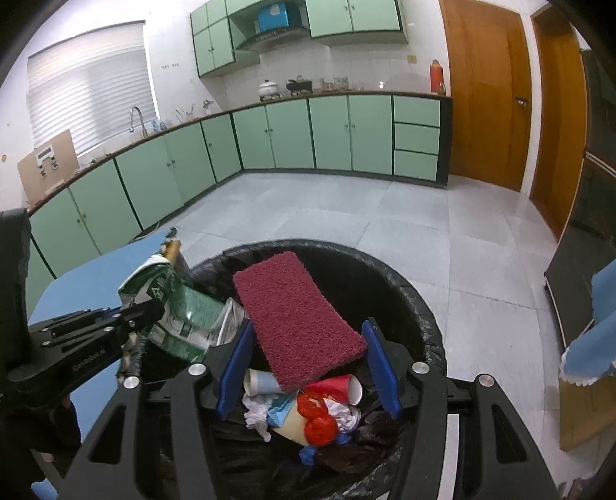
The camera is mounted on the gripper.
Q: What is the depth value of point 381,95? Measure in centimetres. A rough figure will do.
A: Its depth is about 144 cm.
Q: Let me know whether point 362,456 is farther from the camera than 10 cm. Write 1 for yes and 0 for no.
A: 1
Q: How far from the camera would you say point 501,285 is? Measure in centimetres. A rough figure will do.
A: Around 85 cm.
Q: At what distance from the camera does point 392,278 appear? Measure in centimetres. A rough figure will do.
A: Somewhere near 26 cm.
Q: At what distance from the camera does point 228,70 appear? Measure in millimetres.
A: About 2111 mm from the camera.
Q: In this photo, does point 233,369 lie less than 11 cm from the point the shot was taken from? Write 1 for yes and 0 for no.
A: 1
